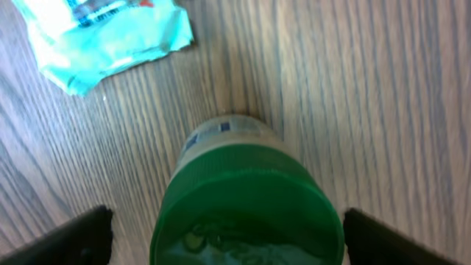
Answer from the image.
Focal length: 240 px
Query: Would the green-lidded jar have to move rightward in the image to sit directly above or below the teal wrapper?
Result: no
Query: Does the green-lidded jar fall short of being as far from the camera as the teal wrapper?
Result: yes
Query: For someone opposite the camera, to bring the green-lidded jar closer to the teal wrapper, should I say move it to your left or right?
Result: right
Query: Moving straight at a fixed speed, which of the green-lidded jar or the teal wrapper would take the camera fewer seconds to touch?
Result: the green-lidded jar
